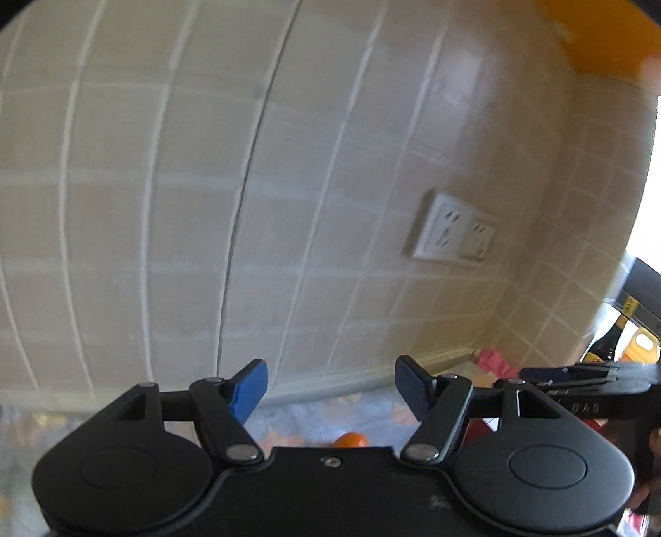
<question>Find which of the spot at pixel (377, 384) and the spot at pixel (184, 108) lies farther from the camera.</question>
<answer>the spot at pixel (377, 384)</answer>
